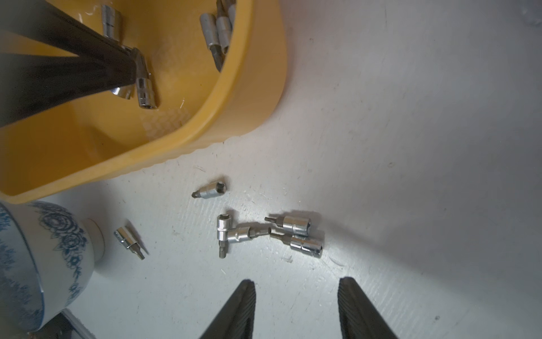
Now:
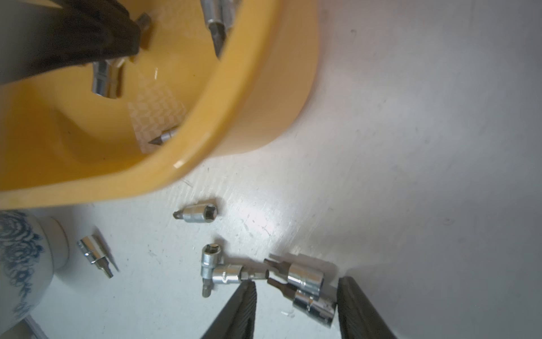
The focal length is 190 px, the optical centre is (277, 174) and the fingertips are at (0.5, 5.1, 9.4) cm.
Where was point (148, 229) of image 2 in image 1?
[171, 213]
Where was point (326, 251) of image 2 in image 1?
[310, 203]
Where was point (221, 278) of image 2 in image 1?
[234, 237]
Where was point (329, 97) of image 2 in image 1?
[299, 87]
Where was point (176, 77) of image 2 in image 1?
[187, 88]
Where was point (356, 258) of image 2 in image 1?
[332, 204]
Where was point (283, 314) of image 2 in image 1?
[284, 261]
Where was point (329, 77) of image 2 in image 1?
[298, 74]
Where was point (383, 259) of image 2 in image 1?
[352, 201]
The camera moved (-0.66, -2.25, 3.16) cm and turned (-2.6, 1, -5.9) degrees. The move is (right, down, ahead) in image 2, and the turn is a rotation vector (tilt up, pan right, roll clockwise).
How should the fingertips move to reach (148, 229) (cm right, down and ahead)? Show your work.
In image 1: (171, 213)
Lens distortion: small
Without the rotation = (171, 213) rotated by (2.6, -1, 5.9) degrees = (164, 193)
Shift in y = 193 - 229 = -36 px
Pixels from centre = 193 - 174 = 19 px
Depth = (focal length * move down - pixels from centre * move ahead) / shift = (190 * (-2.25) - 19 * 3.16) / (-36) = (-427.5 - 60.04) / (-36) = -487.54 / (-36) = 13.5 cm
Right of the camera ≈ -9.3 cm
Down from the camera ≈ 3.7 cm
From the fingertips = (right, down, depth) - fingertips = (-9.3, 3.7, 13.5) - (0.5, 5.1, 9.4) = (-9.8, -1.4, 4.1) cm
Between the fingers? no
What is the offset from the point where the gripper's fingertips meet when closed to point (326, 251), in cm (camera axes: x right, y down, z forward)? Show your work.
In image 1: (310, 203)
Lens distortion: small
Without the rotation = (310, 203) rotated by (2.6, -1, 5.9) degrees = (304, 197)
Shift in y = 197 - 251 = -54 px
Pixels from centre = 197 - 174 = 23 px
Depth = (focal length * move down - pixels from centre * move ahead) / shift = (190 * (-2.25) - 23 * 3.16) / (-54) = (-427.5 - 72.68) / (-54) = -500.18 / (-54) = 9.3 cm
Right of the camera ≈ 2.4 cm
Down from the camera ≈ 3.5 cm
From the fingertips = (right, down, depth) - fingertips = (2.4, 3.5, 9.3) - (0.5, 5.1, 9.4) = (1.9, -1.6, -0.1) cm
Between the fingers? maybe
